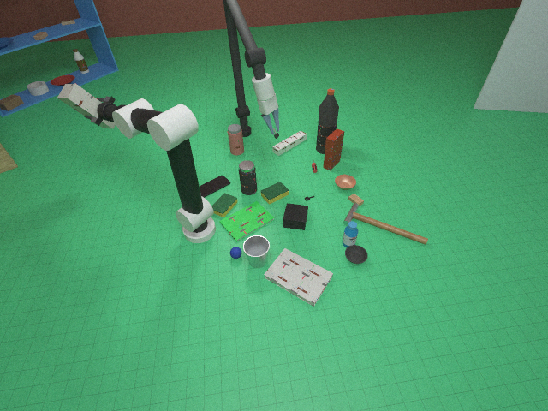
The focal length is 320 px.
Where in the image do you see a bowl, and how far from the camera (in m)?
(345, 181), 1.426 m

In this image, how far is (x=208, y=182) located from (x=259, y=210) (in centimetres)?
29.9

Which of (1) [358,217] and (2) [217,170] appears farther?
(2) [217,170]

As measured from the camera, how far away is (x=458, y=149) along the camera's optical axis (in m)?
1.581

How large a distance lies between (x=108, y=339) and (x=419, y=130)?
168.7cm

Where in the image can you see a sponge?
(274, 193)

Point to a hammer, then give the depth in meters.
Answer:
(381, 225), 1.222 meters

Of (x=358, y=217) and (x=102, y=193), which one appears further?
(x=102, y=193)

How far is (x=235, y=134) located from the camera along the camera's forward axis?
1500mm

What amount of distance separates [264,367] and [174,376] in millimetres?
251

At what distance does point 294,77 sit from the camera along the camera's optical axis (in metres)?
2.201

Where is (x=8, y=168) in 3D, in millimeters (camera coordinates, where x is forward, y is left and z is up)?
(1545, 1285, 181)

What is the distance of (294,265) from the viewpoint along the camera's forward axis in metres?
1.108

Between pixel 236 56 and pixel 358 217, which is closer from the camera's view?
pixel 358 217

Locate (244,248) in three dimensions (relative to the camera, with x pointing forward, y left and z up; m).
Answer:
(1.086, 0.101, -0.147)

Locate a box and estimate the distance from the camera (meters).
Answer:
(82, 103), 1.147 meters

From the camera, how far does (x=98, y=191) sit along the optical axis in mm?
1431

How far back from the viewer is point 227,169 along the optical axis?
1.519 meters

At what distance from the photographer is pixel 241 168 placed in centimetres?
129.1

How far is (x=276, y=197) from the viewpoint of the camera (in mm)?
1341

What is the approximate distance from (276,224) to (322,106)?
0.580m
